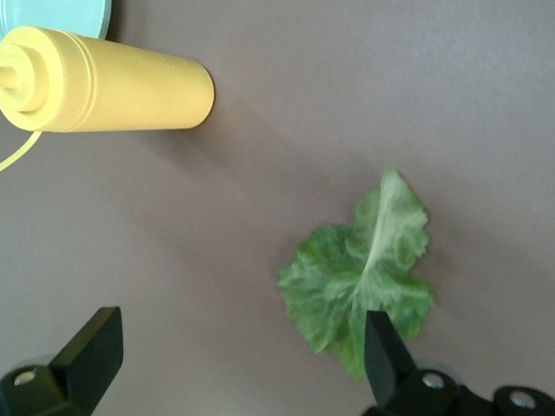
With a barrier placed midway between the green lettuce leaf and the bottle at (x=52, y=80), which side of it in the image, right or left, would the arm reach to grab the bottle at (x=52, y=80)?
Left

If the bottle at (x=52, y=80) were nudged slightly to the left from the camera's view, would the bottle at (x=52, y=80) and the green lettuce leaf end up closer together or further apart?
Further apart

